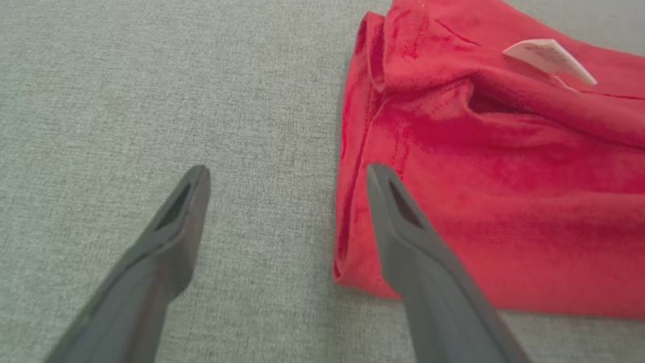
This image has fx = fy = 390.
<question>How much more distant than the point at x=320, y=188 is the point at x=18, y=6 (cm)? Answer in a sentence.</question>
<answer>The extra depth of the point at x=18, y=6 over the point at x=320, y=188 is 5.7 cm.</answer>
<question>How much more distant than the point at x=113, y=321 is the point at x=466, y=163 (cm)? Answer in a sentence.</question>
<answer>The extra depth of the point at x=466, y=163 over the point at x=113, y=321 is 11.1 cm.</answer>
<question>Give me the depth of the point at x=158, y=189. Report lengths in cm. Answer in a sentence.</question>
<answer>From where the picture was taken, the point at x=158, y=189 is about 15.1 cm away.</answer>
